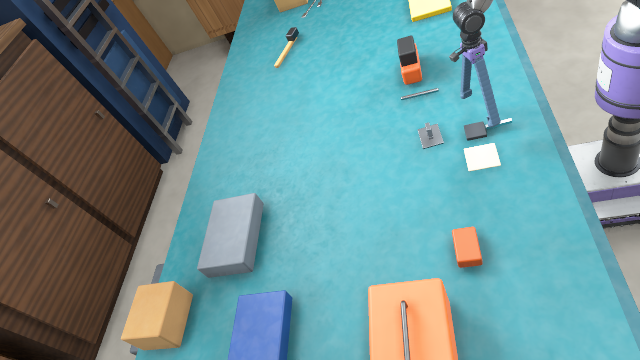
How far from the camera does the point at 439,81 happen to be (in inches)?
80.24

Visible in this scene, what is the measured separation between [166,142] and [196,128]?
14.96 inches

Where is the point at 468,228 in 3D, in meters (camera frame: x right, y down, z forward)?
(0.514, 0.168, 1.467)

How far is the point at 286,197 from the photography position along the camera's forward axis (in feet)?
6.336

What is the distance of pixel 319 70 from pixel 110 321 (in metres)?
2.316

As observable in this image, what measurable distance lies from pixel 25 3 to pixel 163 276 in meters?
2.291

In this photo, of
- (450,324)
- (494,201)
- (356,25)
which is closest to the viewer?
(450,324)

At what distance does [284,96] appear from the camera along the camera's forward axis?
2.415 m

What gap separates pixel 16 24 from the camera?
275.7 cm

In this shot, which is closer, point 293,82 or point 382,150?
point 382,150

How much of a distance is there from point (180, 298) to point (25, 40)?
7.554 feet

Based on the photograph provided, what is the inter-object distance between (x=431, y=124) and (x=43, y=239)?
95.57 inches

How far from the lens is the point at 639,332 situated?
3.798ft

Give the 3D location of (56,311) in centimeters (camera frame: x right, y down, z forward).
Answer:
(-164.0, 81.8, 264.0)

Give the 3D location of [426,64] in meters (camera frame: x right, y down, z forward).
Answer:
(0.539, -0.585, 2.147)

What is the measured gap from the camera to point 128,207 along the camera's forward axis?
3373 mm

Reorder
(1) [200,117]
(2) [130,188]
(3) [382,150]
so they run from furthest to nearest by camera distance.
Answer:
(1) [200,117] > (2) [130,188] > (3) [382,150]

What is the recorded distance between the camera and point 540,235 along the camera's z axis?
1.415 metres

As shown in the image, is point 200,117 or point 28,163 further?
point 200,117

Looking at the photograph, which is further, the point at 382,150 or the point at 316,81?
the point at 316,81

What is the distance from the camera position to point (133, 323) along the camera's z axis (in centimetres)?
162.0

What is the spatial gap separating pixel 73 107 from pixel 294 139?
189.5 cm

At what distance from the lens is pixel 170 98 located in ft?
13.120
